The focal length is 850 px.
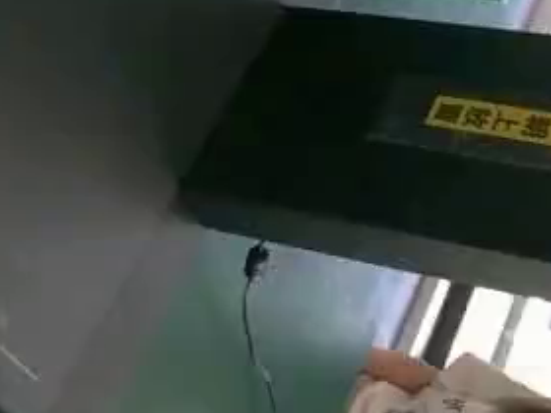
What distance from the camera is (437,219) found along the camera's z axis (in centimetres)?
41.3

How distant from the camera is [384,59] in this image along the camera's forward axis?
19.07 inches

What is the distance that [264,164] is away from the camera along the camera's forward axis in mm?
467

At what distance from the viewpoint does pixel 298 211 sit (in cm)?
44.2

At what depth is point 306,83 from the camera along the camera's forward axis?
19.41 inches

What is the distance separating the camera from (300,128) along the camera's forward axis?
473 millimetres

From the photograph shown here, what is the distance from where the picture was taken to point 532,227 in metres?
0.395
